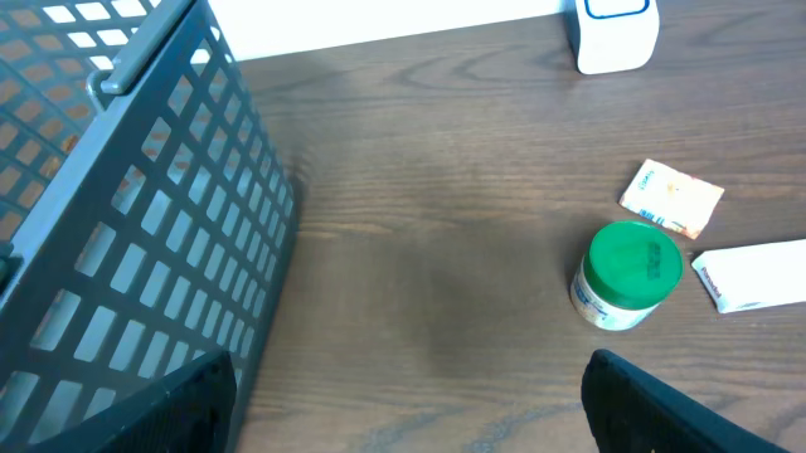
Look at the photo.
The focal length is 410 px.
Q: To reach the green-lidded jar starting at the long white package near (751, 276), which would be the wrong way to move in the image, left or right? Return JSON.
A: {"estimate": "right"}
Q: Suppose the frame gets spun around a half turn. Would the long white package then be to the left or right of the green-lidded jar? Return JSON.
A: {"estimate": "left"}
